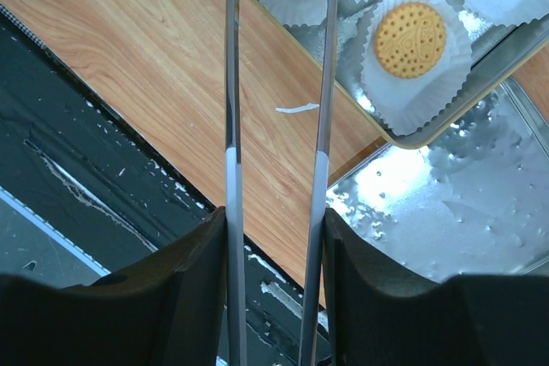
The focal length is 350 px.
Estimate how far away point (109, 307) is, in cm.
4.5
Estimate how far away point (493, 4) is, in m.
0.224
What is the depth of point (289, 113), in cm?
27.4
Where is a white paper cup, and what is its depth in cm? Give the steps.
Location: (407, 100)
Edge pixels: (371, 9), (450, 101)
Size in the image = √((450 − 371)² + (101 − 9)²) = 121 px
Physical size ≈ 8.2 cm
Distance = focal length × physical size ÷ size in the image = 350 × 8.2 ÷ 121 = 23.7 cm
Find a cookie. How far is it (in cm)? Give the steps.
Location: (409, 35)
Edge pixels: (386, 16), (434, 64)
Size in the image = √((434 − 386)² + (64 − 16)²) = 68 px
Physical size ≈ 4.8 cm
Distance = focal length × physical size ÷ size in the image = 350 × 4.8 ÷ 68 = 24.7 cm
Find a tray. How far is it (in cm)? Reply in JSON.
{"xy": [474, 204], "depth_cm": 29.1}
